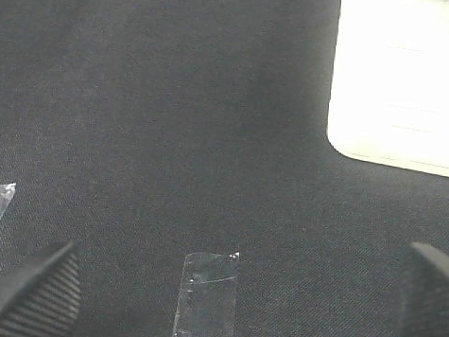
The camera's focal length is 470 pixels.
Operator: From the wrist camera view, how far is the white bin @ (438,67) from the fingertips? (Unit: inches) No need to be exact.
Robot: 11 inches
